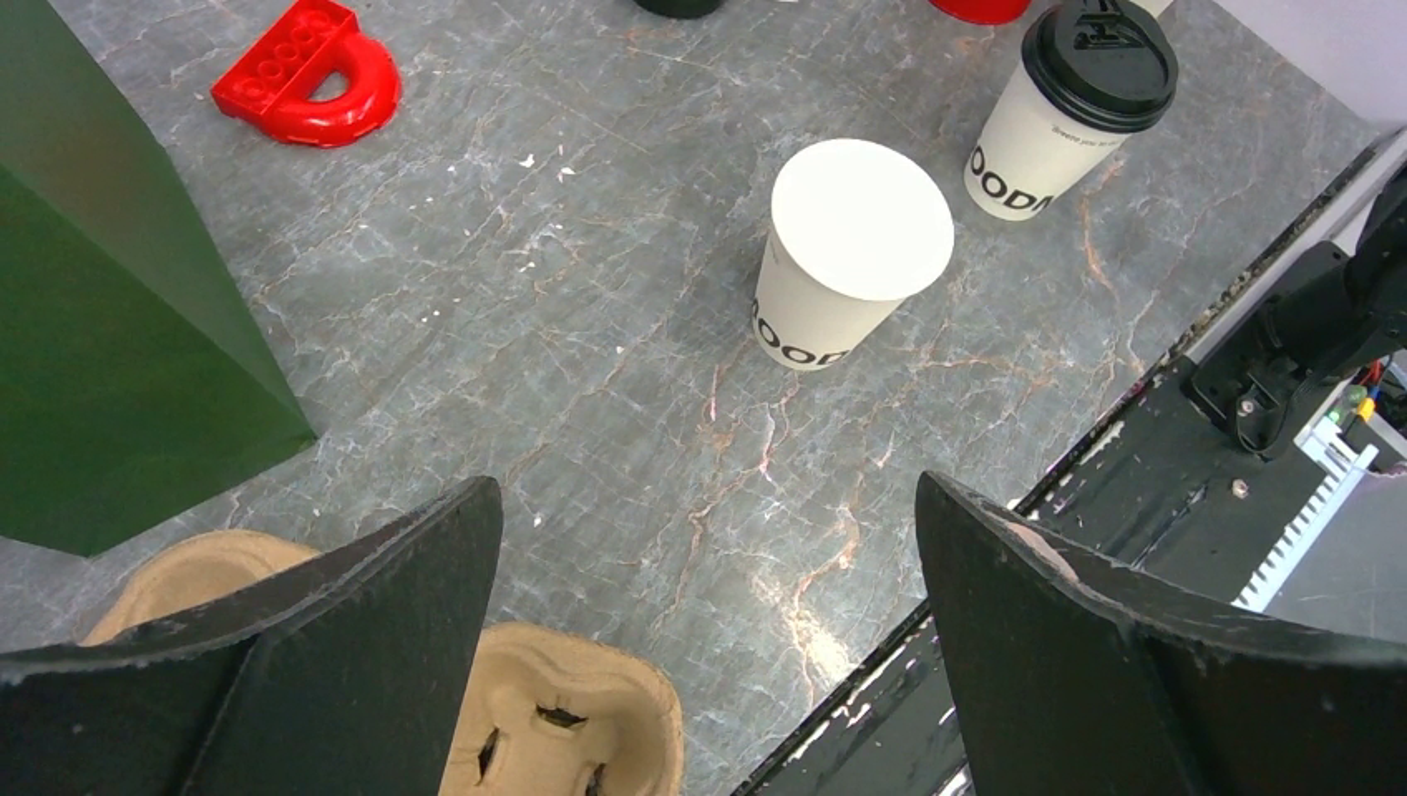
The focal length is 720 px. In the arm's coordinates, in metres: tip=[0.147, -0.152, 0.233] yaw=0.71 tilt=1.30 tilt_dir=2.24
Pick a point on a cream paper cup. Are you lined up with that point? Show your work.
Cream paper cup: at (856, 252)
Spot straight below the gripper: (643, 619)
Gap right in the picture ~ 0.087 m
Gap up in the picture ~ 0.148 m
Picture right, in the arm's axes = (cos(yaw), sin(yaw)) = (cos(0.71), sin(0.71)) = (0.758, 0.652)
Picture up, in the arm's axes = (-sin(yaw), cos(yaw)) = (-0.652, 0.758)
Move = gap right * picture right + gap up * picture up = 0.087 * (0.758, 0.652) + 0.148 * (-0.652, 0.758) = (-0.031, 0.169) m
Goal = tip + move = (0.147, -0.152) + (-0.031, 0.169) = (0.116, 0.017) m
Length of the move = sqrt((-0.031)**2 + 0.169**2) = 0.172 m
Lined up (within 0.02 m)? 0.172 >= 0.02, so no
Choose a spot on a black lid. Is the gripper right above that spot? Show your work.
Black lid: at (1097, 50)
Spot straight below the gripper: (643, 619)
Gap right in the picture ~ 0.234 m
Gap up in the picture ~ 0.289 m
Picture right, in the arm's axes = (cos(yaw), sin(yaw)) = (cos(0.71), sin(0.71)) = (0.758, 0.652)
Picture up, in the arm's axes = (-sin(yaw), cos(yaw)) = (-0.652, 0.758)
Move = gap right * picture right + gap up * picture up = 0.234 * (0.758, 0.652) + 0.289 * (-0.652, 0.758) = (-0.011, 0.372) m
Goal = tip + move = (0.147, -0.152) + (-0.011, 0.372) = (0.136, 0.220) m
Length of the move = sqrt((-0.011)**2 + 0.372**2) = 0.372 m
Lined up (within 0.02 m)? 0.372 >= 0.02, so no
